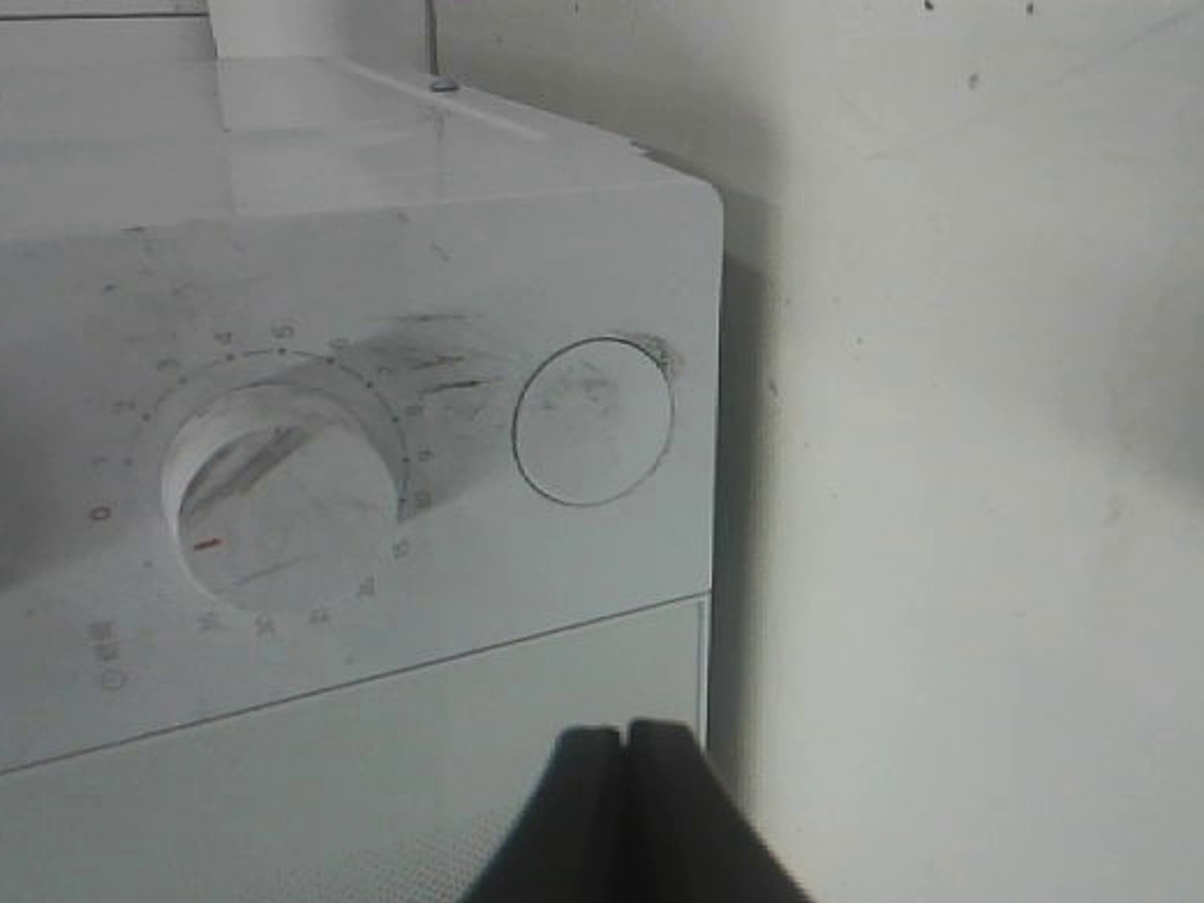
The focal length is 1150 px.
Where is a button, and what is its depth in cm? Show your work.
Position in the image: (592, 421)
Endpoints: (595, 338), (595, 504)
Size in the image = 504 - 338 = 166 px
Real size ≈ 3.5 cm
Depth = focal length × real size / size in the image = 1150 × 3.5 / 166 = 24.2 cm
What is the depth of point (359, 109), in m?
0.321
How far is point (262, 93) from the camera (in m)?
0.347
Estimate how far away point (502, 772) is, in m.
0.259
